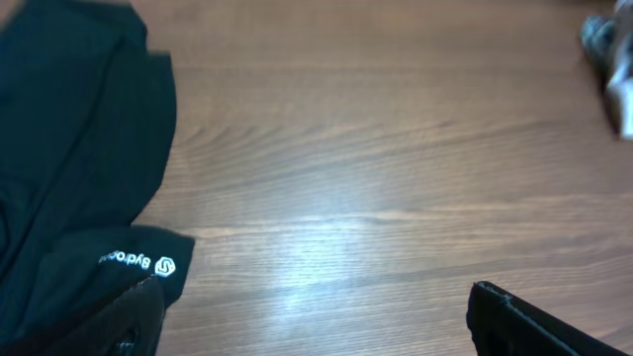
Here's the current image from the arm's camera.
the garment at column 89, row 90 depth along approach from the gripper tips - 303 mm
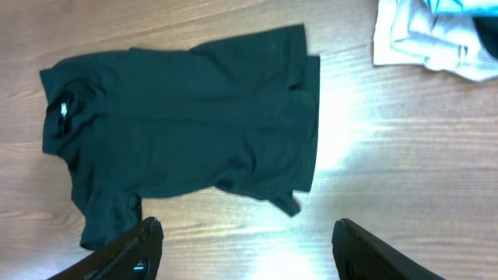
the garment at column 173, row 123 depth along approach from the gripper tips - 368 mm
